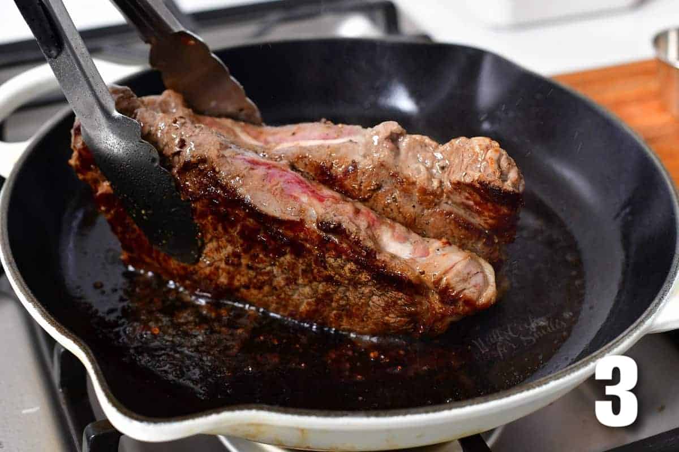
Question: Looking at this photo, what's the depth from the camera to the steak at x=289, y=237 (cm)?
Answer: 42.4cm.

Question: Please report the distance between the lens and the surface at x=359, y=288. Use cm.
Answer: 42.6cm.

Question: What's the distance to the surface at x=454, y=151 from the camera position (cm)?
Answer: 42.8cm.

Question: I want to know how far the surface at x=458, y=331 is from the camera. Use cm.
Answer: 44.7cm.

